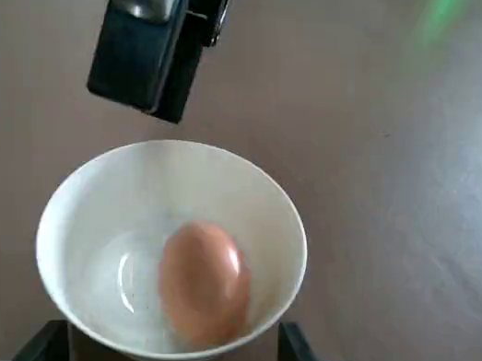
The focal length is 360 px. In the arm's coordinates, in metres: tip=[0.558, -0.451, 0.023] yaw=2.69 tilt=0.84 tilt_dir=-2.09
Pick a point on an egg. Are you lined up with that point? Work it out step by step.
Egg: pixel (203, 284)
Going straight down, the gripper lands at: (175, 333)
Offset right in the picture ≈ 0.012 m
Offset up in the picture ≈ 0.018 m
Picture right, in the arm's axes = (cos(yaw), sin(yaw)) = (cos(2.69), sin(2.69)) = (-0.900, 0.436)
Picture up, in the arm's axes = (-sin(yaw), cos(yaw)) = (-0.436, -0.900)
Move = offset right * picture right + offset up * picture up = 0.012 * (-0.900, 0.436) + 0.018 * (-0.436, -0.900) = (-0.019, -0.011) m
Target = tip + move = (0.558, -0.451) + (-0.019, -0.011) = (0.539, -0.462) m
Distance to move = sqrt((-0.019)^2 + (-0.011)^2) = 0.022 m
Lined up (within 0.02 m)? 0.022 >= 0.02, so no
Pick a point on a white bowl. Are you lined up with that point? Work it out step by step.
White bowl: pixel (96, 251)
Going straight down, the gripper lands at: (175, 333)
Offset right in the picture ≈ -0.040 m
Offset up in the picture ≈ 0.035 m
Picture right, in the arm's axes = (cos(yaw), sin(yaw)) = (cos(2.69), sin(2.69)) = (-0.900, 0.436)
Picture up, in the arm's axes = (-sin(yaw), cos(yaw)) = (-0.436, -0.900)
Move = offset right * picture right + offset up * picture up = -0.040 * (-0.900, 0.436) + 0.035 * (-0.436, -0.900) = (0.021, -0.049) m
Target = tip + move = (0.558, -0.451) + (0.021, -0.049) = (0.579, -0.500) m
Distance to move = sqrt(0.021^2 + (-0.049)^2) = 0.053 m
Lined up (within 0.02 m)? 0.053 >= 0.02, so no
